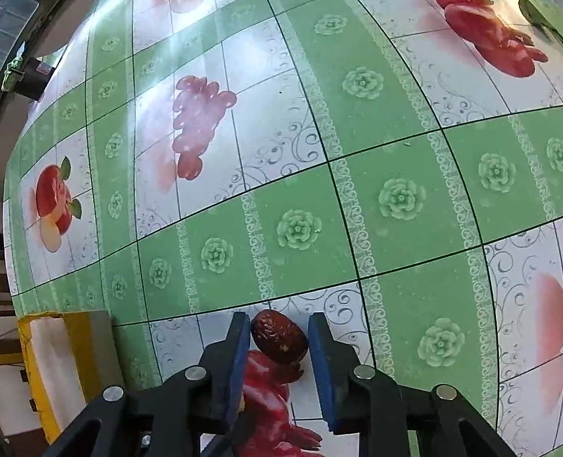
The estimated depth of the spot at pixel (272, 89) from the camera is 15 cm.
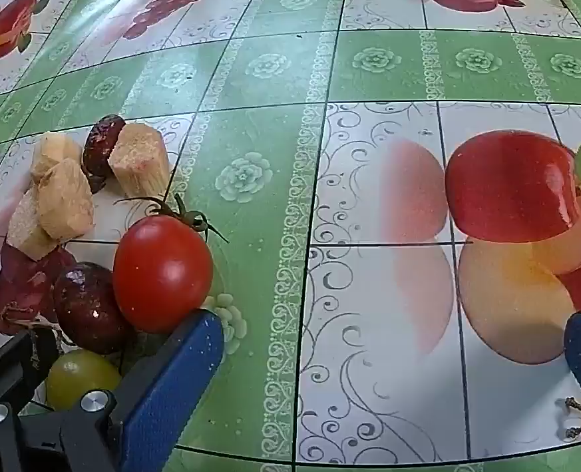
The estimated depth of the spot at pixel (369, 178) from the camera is 14 cm.
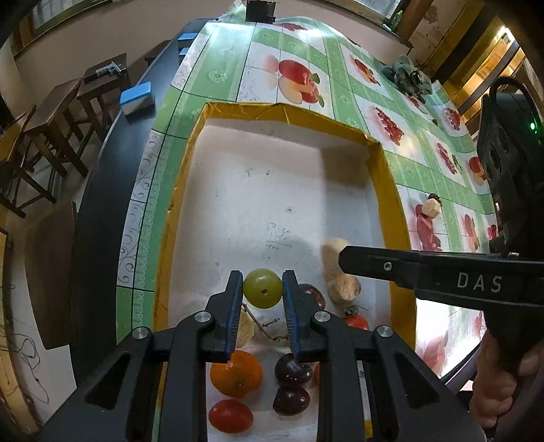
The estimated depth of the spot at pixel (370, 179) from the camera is 21 cm.
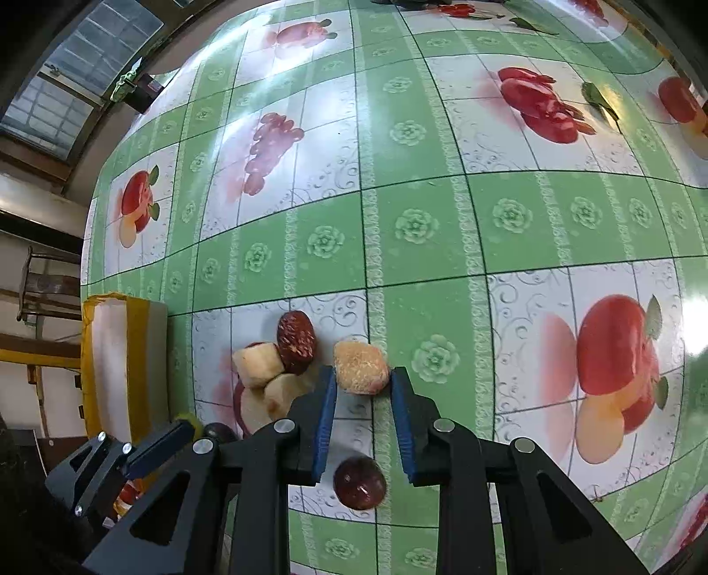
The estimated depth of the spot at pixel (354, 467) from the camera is 11 cm.
